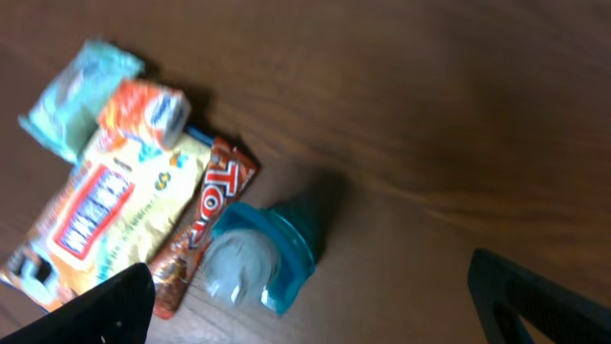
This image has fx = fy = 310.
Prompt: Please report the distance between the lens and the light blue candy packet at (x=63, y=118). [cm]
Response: roughly 30.2cm

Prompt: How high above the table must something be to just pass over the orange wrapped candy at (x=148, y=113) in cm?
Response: roughly 5.4cm

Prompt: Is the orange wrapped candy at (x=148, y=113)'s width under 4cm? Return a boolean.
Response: false

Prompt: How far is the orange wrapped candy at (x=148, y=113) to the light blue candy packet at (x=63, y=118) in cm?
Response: roughly 9.9cm

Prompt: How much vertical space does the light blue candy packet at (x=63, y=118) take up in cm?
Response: roughly 3.7cm

